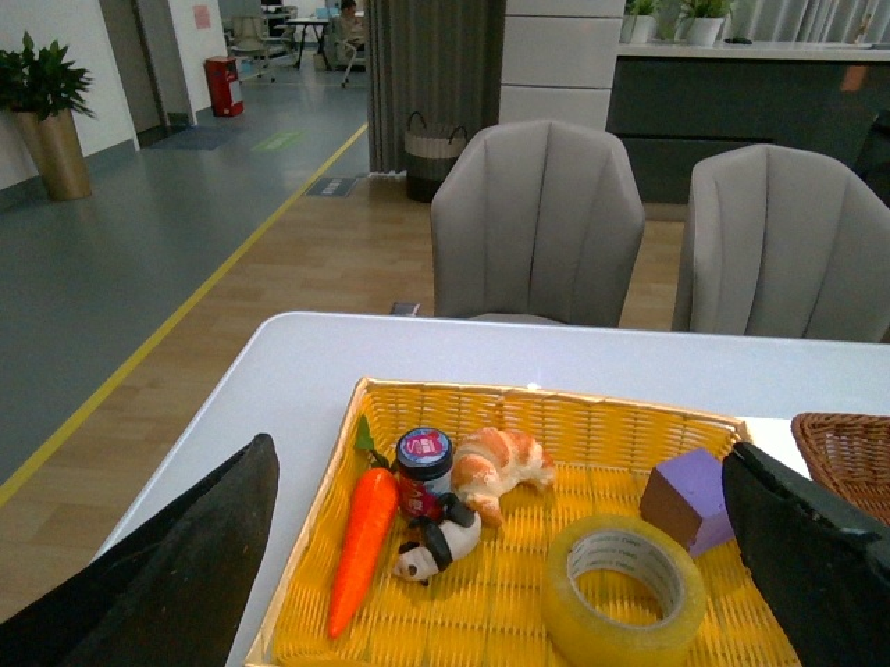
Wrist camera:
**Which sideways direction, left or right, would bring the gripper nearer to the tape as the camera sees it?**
right

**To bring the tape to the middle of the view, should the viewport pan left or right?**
right

